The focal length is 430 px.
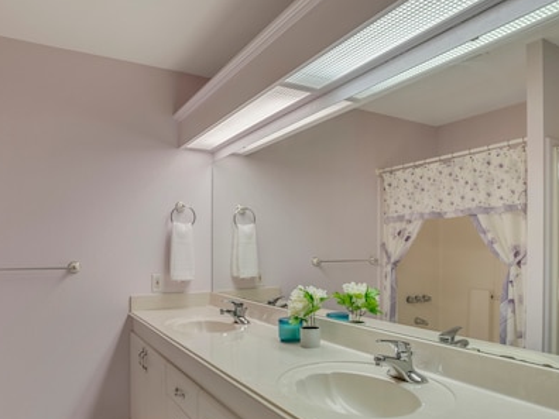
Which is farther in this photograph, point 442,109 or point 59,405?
point 59,405

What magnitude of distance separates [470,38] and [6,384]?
286 centimetres

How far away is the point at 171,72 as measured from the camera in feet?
9.90

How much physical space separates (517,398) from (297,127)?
62.8 inches

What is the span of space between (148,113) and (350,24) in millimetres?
1882

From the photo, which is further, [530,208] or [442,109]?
[442,109]

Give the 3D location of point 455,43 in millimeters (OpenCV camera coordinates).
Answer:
(536, -503, 1293)

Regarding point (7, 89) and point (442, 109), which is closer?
point (442, 109)

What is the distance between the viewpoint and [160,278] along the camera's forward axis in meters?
2.87

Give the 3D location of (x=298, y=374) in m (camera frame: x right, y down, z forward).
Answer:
(0.07, 0.55, 1.38)

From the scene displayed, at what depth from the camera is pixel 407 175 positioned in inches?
63.3

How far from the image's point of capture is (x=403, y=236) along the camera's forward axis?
63.9 inches

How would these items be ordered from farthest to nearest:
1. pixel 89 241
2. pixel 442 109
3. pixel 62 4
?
pixel 89 241
pixel 62 4
pixel 442 109

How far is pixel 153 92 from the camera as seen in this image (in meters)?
2.96

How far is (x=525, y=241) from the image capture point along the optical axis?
3.93 feet

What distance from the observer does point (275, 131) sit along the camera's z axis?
2.31 m

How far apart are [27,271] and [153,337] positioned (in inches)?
34.5

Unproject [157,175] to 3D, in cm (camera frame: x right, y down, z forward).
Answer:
(-79, -21, 292)

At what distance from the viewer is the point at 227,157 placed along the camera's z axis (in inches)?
115

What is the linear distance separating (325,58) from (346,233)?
2.46 feet

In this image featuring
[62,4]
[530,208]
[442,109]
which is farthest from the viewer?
[62,4]

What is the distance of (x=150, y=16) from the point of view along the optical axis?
234 centimetres

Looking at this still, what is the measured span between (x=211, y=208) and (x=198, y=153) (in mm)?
391
